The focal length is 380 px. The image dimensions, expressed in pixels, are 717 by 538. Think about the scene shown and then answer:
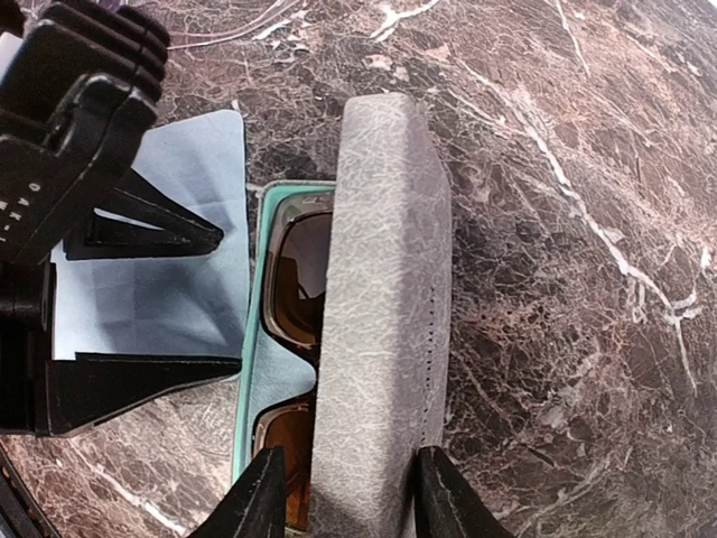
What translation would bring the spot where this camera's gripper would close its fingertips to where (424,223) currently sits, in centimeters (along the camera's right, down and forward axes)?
(2.0, -6.5, 0.9)

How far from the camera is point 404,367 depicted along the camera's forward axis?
3.25 inches

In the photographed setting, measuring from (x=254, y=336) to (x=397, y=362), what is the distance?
0.09 meters

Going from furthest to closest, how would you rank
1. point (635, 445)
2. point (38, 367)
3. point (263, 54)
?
point (263, 54) → point (635, 445) → point (38, 367)

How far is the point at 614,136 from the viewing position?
0.18 metres

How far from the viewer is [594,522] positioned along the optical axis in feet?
0.44

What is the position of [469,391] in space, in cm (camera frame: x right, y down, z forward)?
(5.2, 5.2, 15.4)

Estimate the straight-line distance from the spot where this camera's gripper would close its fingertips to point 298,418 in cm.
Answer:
4.4

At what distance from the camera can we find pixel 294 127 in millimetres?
185

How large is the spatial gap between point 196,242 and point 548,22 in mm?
254

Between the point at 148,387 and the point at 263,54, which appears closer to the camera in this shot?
the point at 148,387

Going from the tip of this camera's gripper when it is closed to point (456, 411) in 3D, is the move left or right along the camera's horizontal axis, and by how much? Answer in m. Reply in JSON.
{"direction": "right", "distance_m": 0.046}

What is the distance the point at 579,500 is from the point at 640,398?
58mm

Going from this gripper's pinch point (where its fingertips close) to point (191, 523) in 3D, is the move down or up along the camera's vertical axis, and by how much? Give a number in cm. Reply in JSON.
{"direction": "down", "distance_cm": 7.0}

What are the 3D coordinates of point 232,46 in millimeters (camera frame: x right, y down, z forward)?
(-71, -137, 201)

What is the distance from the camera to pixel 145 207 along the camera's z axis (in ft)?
0.43

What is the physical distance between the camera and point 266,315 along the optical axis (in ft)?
0.47

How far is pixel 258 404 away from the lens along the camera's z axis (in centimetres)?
14.2

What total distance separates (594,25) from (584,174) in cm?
13.5

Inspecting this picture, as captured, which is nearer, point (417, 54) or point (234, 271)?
point (234, 271)

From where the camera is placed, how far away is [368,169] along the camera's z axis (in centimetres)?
8.8

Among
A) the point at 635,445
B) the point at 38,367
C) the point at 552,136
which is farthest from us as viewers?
the point at 552,136

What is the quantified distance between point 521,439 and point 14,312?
19.4cm

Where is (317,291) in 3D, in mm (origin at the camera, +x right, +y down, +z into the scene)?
(-11, 8, 141)

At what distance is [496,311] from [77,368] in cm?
16.0

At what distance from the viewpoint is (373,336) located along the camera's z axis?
0.08 meters

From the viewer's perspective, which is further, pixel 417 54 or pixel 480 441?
pixel 417 54
